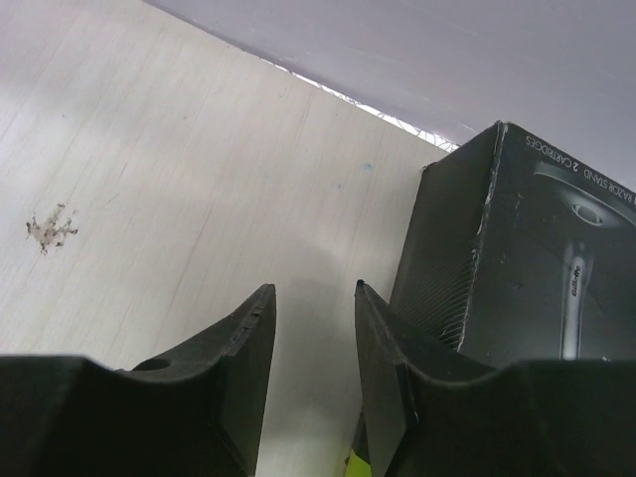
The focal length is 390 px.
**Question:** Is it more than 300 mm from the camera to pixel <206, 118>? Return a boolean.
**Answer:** False

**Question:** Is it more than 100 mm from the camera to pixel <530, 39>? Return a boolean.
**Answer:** True

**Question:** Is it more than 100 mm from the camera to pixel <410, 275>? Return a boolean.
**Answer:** True

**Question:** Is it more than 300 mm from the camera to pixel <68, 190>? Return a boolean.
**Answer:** False

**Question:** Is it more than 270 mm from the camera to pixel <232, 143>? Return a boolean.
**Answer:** False

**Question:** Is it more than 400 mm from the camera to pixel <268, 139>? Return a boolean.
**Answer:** False

